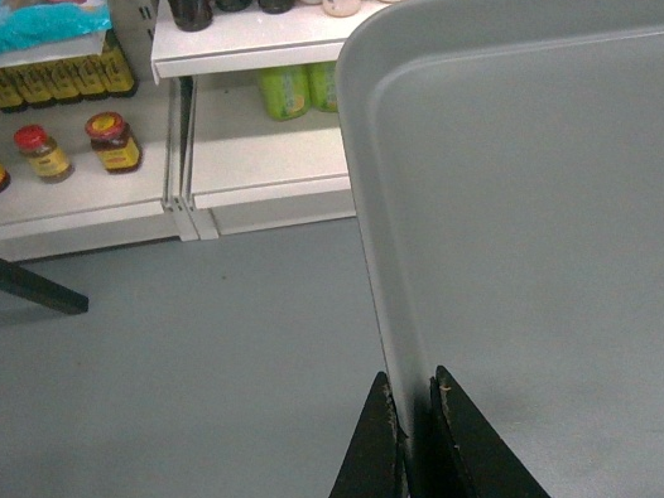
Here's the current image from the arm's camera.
[request] Where along the depth axis is the spot at pixel x=409, y=78, counting from the camera? In cm, please. Return JSON.
[reply] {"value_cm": 15.1}
[request] From the spot at pixel x=586, y=497, how far is the spot at pixel x=237, y=242? In cm, please. Return JSON.
[reply] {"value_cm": 111.4}
[request] How much farther off is the spot at pixel x=593, y=86 than the spot at pixel x=586, y=497? In cm, please. Return JSON.
[reply] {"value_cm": 5.6}
[request] In terms of distance from the camera, does the spot at pixel x=433, y=175 exceed the spot at pixel x=405, y=343? Return JSON.
[reply] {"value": true}
[request] Quick one: depth of the spot at pixel x=566, y=395? In cm, please. Return JSON.
[reply] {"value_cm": 9.8}
[request] How far into the scene is the spot at pixel x=237, y=242, counting from the camera? In cm, please. Return JSON.
[reply] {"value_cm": 117.0}
[request] dist the spot at pixel x=566, y=395 to the spot at pixel x=405, y=343? In cm, please. Return JSON.
[reply] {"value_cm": 3.4}
